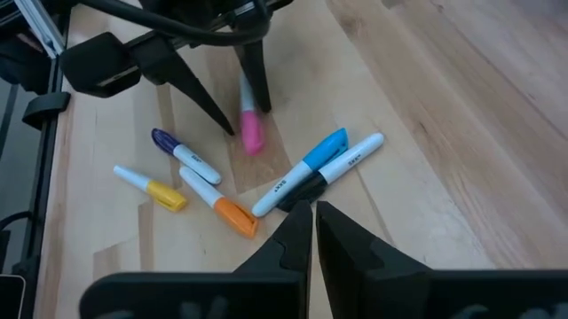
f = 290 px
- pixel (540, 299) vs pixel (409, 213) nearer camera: Pixel (540, 299)
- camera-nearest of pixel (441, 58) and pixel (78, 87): Pixel (78, 87)
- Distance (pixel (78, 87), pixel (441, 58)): 259 mm
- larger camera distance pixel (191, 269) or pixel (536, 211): Pixel (191, 269)
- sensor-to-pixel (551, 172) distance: 168 mm
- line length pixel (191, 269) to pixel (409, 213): 153 mm
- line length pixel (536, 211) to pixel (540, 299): 169 mm
